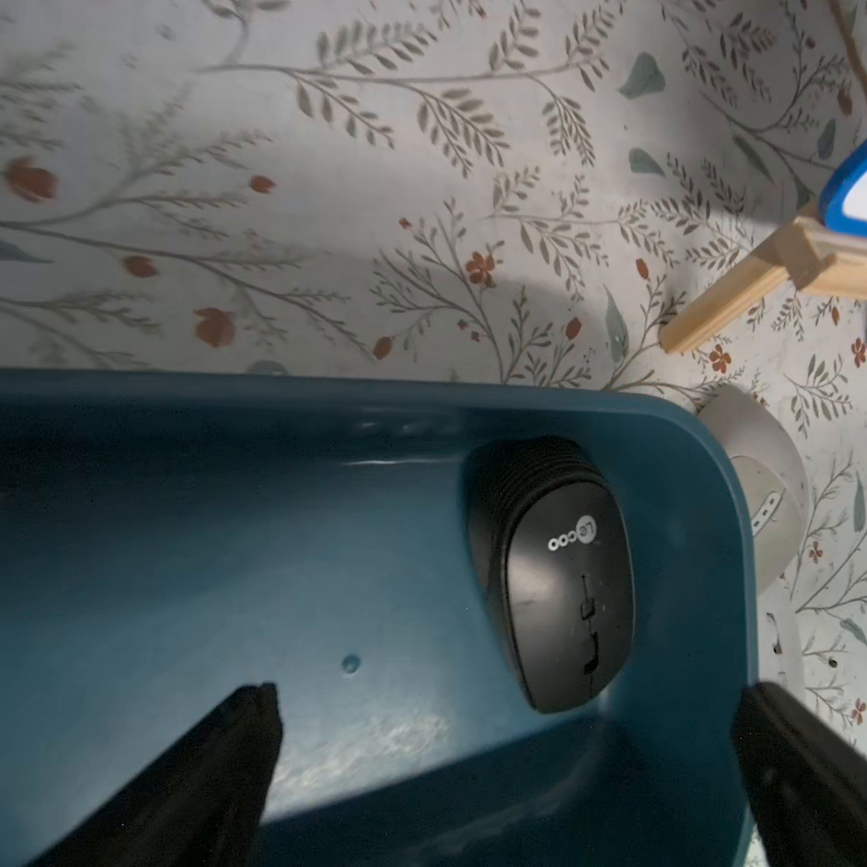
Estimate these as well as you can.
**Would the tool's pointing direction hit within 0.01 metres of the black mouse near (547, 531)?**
Nope.

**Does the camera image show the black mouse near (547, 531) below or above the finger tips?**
Above.

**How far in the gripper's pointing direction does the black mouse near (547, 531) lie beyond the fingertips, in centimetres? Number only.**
7

